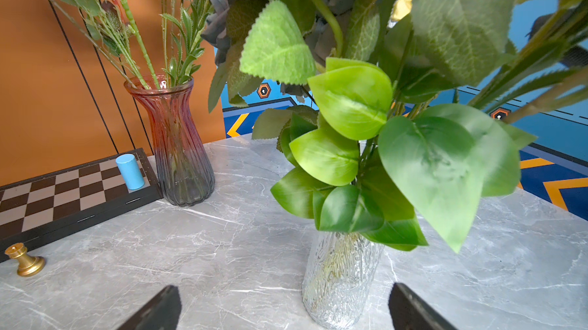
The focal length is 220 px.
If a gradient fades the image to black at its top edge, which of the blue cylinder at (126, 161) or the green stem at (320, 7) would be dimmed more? the green stem
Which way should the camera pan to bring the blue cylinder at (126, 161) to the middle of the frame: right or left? left
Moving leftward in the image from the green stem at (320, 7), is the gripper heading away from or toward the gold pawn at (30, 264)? toward
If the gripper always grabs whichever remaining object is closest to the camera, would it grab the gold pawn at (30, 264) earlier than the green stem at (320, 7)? no
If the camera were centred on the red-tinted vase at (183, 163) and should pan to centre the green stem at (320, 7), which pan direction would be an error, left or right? left
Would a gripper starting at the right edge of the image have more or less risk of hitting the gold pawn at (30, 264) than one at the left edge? less
